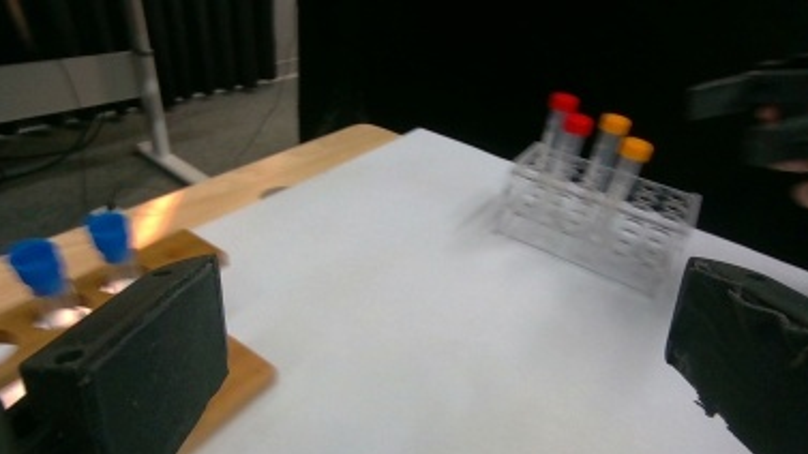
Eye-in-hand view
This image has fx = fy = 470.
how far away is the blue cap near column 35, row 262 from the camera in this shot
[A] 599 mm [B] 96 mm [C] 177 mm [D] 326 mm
[C]
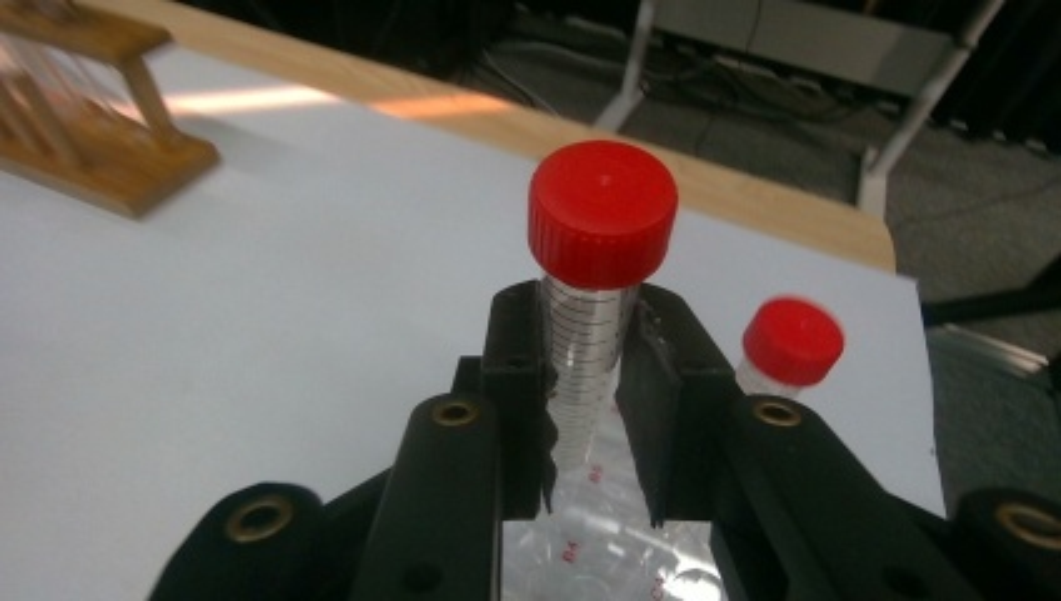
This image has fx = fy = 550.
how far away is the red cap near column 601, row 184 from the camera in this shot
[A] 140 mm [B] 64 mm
[B]
